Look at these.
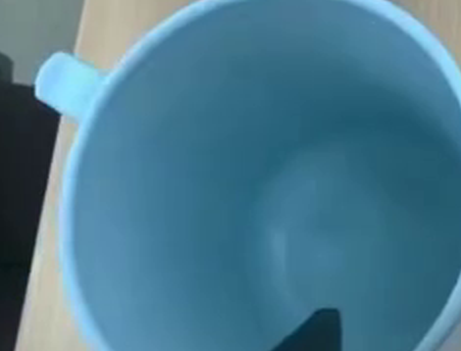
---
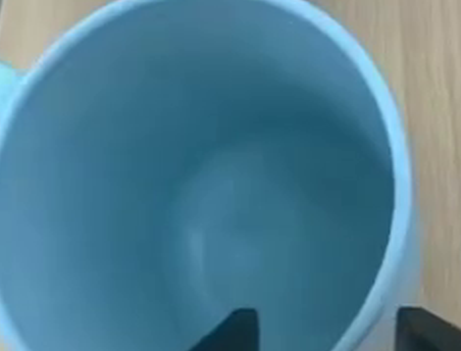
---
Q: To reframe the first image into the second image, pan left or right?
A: right
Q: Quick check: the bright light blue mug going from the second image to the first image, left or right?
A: right
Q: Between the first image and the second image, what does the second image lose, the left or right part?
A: left
